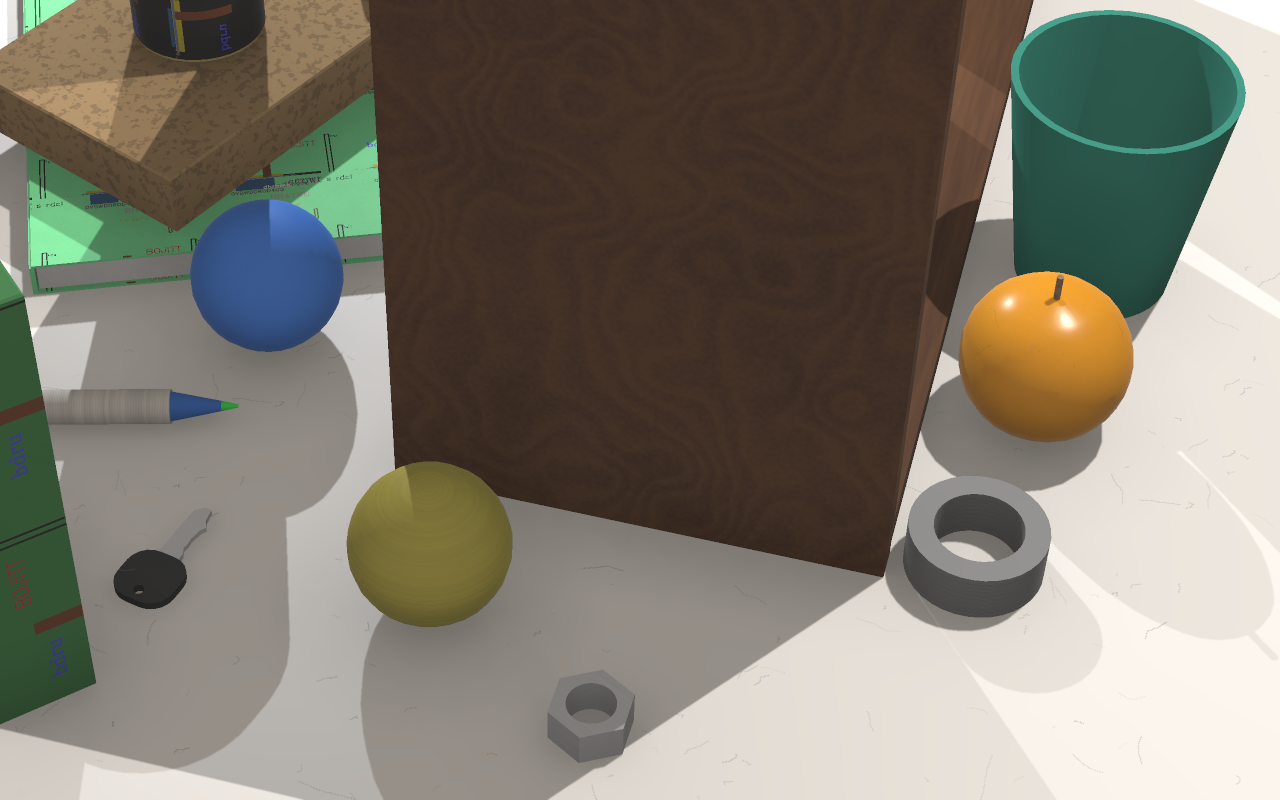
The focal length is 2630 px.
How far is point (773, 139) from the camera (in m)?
0.799
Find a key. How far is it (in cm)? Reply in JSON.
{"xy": [160, 567], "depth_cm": 91.0}
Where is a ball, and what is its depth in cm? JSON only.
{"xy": [429, 544], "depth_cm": 86.0}
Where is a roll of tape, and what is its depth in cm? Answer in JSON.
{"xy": [970, 577], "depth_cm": 89.6}
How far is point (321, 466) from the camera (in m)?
0.951
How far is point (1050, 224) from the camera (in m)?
0.989
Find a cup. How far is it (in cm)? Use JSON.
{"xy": [1110, 190], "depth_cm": 96.0}
